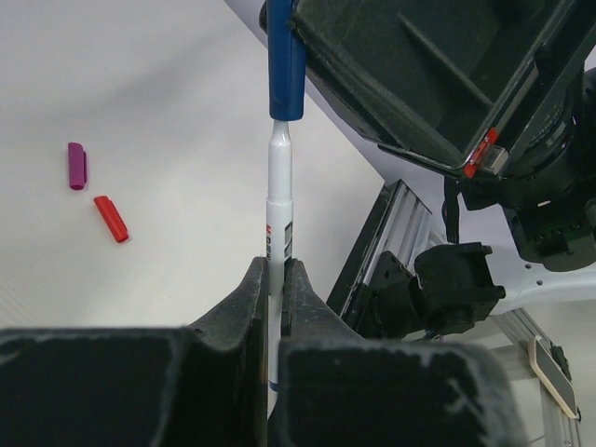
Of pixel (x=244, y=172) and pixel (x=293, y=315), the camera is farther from pixel (x=244, y=172).
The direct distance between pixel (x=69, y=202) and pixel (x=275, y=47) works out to 26.7 centimeters.
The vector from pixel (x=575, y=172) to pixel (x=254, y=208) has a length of 30.1 centimeters.
